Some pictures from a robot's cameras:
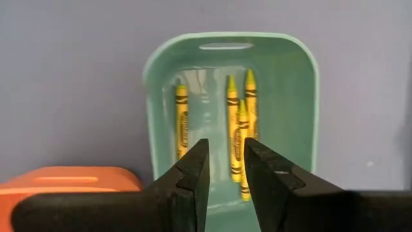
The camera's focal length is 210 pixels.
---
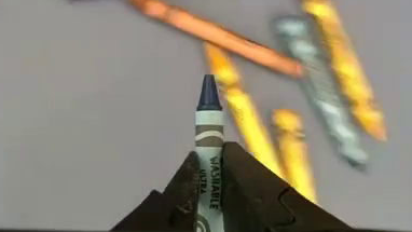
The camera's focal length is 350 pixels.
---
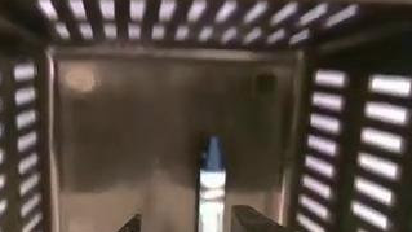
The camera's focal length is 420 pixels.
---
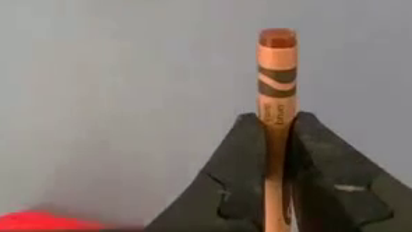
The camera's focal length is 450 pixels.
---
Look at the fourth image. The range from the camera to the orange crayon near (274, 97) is 3.8 inches.
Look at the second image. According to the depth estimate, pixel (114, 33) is 6.1 inches from the camera.
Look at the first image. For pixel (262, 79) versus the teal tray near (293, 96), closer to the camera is the teal tray near (293, 96).
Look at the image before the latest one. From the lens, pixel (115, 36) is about 4.9 inches away.
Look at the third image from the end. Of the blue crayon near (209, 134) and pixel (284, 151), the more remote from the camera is pixel (284, 151).
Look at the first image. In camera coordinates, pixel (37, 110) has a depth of 5.7 inches.
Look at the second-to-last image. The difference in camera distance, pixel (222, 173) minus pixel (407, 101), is 1.2 inches.
